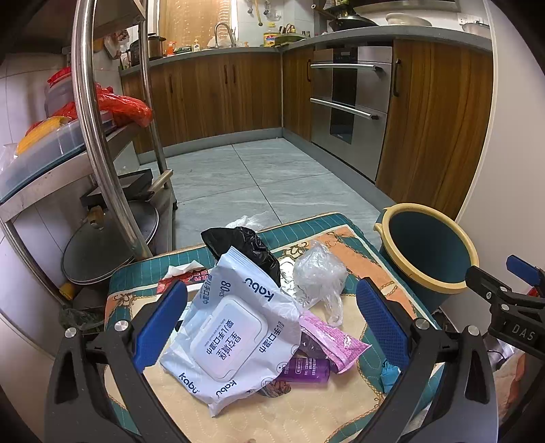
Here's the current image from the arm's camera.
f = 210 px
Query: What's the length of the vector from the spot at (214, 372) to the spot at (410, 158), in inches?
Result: 32.0 inches.
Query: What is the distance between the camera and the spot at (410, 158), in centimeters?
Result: 60.5 centimeters.
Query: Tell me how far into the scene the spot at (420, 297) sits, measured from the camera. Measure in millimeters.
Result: 294 millimeters.
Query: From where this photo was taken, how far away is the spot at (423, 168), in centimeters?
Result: 56.1 centimeters.
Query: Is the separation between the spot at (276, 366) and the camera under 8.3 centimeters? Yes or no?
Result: No.
